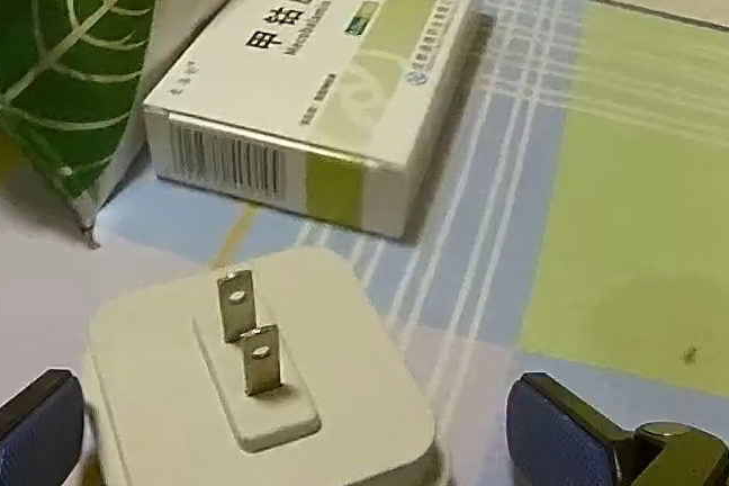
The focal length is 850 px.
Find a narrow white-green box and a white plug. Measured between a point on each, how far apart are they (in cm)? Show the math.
Narrow white-green box: pixel (313, 99), depth ~ 21.7 cm
White plug: pixel (263, 424), depth ~ 12.4 cm
Difference across the image ~ 5.9 cm
Depth difference = 21.7 - 12.4 = 9.3 cm
Total distance = sqrt(difference across the image**2 + depth difference**2) = sqrt(5.9**2 + 9.3**2) = 11.0 cm
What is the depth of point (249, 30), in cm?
24.2
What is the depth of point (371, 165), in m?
0.201
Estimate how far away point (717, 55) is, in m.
0.277
